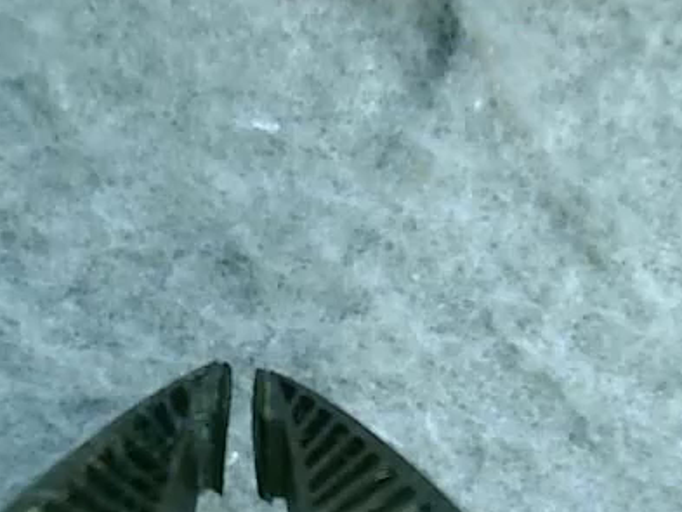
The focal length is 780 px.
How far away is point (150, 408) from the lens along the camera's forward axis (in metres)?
0.108

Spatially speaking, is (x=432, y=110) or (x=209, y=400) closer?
(x=209, y=400)

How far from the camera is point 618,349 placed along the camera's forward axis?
0.145 metres

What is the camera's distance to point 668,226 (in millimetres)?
149

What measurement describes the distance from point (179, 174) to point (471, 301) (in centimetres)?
5.6

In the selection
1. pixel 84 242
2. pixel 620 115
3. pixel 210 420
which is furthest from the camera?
pixel 620 115

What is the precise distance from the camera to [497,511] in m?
0.139

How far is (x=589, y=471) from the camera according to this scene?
14.3 cm

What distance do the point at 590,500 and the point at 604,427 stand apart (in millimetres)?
13

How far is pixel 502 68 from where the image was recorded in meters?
0.145

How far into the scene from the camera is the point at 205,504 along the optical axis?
0.422 feet

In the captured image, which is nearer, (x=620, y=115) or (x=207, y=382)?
(x=207, y=382)

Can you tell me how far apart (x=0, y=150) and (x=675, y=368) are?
0.125m

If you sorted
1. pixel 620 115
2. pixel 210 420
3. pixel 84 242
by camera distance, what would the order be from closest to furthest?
pixel 210 420 → pixel 84 242 → pixel 620 115

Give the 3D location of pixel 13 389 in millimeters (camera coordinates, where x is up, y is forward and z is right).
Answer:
(-22, 124, -53)

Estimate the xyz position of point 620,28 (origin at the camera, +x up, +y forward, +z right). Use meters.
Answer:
(0.043, 0.151, 0.053)

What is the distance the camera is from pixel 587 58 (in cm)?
14.9

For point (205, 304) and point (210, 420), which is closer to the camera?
point (210, 420)

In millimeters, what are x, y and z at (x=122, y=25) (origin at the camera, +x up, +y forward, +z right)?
(40, 133, -38)

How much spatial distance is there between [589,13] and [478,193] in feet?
0.136

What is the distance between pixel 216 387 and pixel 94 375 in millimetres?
26

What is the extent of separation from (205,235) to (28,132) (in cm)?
3.4

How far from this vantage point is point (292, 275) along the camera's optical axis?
0.442 ft
